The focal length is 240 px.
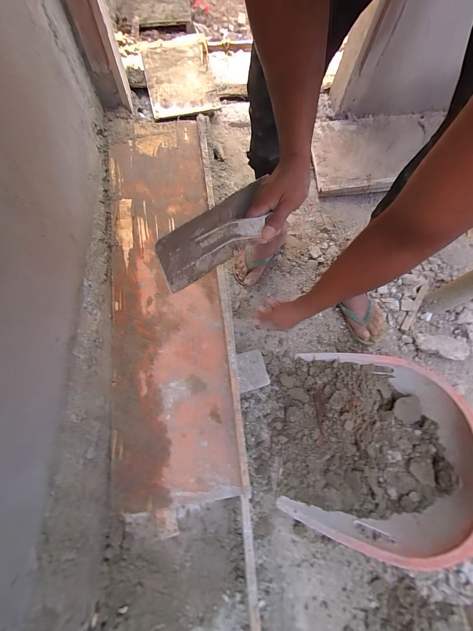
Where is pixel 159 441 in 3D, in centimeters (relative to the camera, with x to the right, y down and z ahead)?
(-18.0, 29.4, 55.6)

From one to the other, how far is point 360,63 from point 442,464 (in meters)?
1.215

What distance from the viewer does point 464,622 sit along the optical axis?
508 mm

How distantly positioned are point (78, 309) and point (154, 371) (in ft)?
0.750

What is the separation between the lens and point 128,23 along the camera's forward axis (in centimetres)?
104.9

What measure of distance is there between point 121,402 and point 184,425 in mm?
165

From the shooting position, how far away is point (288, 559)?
55.4 centimetres

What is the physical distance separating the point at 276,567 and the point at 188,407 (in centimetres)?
42.6

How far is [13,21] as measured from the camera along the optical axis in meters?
0.444

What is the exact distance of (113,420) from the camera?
567 millimetres

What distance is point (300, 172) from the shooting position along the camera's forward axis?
14.29 inches

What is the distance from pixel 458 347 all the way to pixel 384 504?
0.496 metres

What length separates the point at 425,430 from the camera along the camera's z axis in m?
0.609

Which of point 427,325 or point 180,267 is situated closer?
point 180,267

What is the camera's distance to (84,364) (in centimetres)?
52.3

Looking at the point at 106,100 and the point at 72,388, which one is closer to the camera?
the point at 72,388

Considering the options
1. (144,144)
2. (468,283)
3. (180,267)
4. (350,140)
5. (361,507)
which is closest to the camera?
(180,267)

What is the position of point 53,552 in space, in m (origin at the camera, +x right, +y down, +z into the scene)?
(-0.313, 0.406, 0.407)

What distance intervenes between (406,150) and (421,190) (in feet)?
2.989

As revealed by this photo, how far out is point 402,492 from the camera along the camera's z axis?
572 millimetres

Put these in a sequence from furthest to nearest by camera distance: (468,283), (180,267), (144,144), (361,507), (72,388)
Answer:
(144,144) > (468,283) > (361,507) > (72,388) > (180,267)

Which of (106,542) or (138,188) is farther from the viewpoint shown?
(138,188)

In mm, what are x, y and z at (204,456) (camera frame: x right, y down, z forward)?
(-73, 325, 548)
